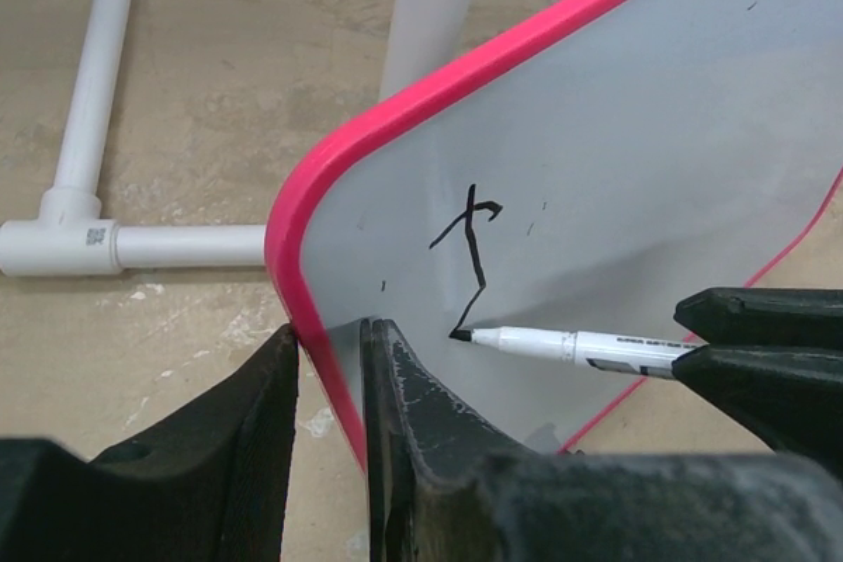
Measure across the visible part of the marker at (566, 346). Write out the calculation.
True size ~ 5.8 cm
Endpoints: (453, 333), (672, 360)
Size in pixels = sqrt((672 - 453)**2 + (360 - 333)**2) = 221 px
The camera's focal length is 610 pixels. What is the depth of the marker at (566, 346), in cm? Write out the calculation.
Depth = focal length * true size / size in pixels = 610 * 5.8 / 221 = 16.0 cm
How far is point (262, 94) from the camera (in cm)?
44.2
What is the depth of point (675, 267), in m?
0.250
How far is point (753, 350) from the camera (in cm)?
13.6
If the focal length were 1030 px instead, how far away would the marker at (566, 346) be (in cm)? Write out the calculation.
Depth = focal length * true size / size in pixels = 1030 * 5.8 / 221 = 27.0 cm
